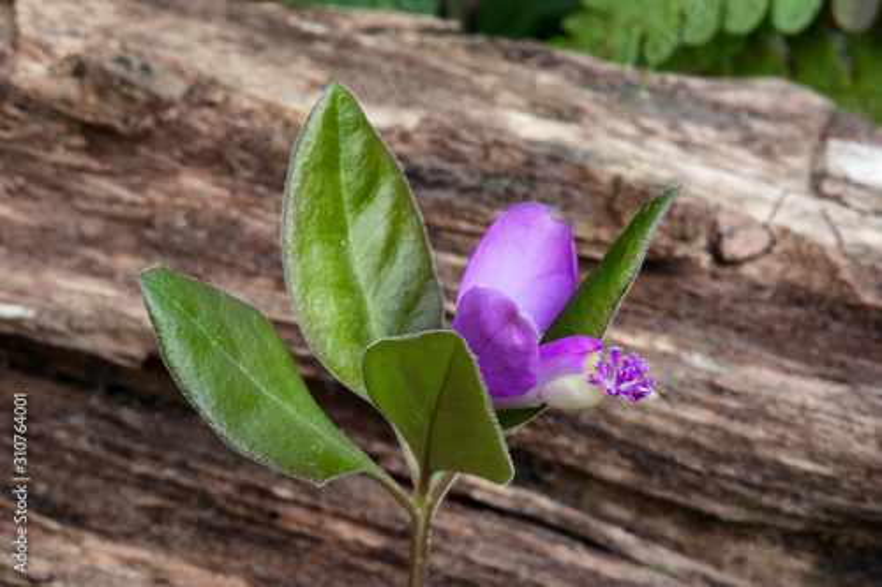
Query: How far from the camera would you say the pink petal @ [526, 261] is?
Result: About 11.4 cm
Query: Tell me how far into the scene the oval green leaf @ [353, 242] sits, measured from the camera.
Result: About 12.1 cm
Query: depth of the small plant
Result: About 12.1 cm
Query: How far from the camera would you say the purple flower is?
Result: About 11.0 cm
Query: How far away does the surface at [39, 434] sit from the point where this was shot?
Result: About 14.8 cm
Query: what is distance of the surface at [681, 371] to the camera
Result: About 14.8 cm
